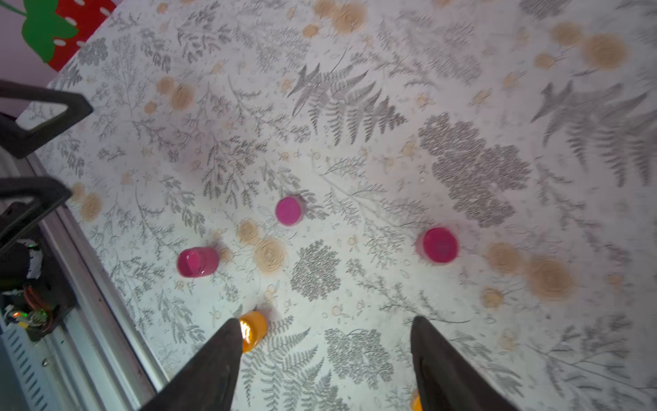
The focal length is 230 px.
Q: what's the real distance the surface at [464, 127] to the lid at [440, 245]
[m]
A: Around 0.134 metres.
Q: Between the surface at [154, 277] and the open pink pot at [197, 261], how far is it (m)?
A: It's about 0.093 metres.
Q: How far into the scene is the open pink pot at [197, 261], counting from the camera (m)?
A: Approximately 0.257 metres.
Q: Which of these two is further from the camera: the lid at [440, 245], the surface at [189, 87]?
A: It would be the surface at [189, 87].
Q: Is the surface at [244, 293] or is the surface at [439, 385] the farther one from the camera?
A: The surface at [244, 293] is the farther one.
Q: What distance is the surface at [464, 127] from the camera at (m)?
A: Estimated at 0.261 metres.
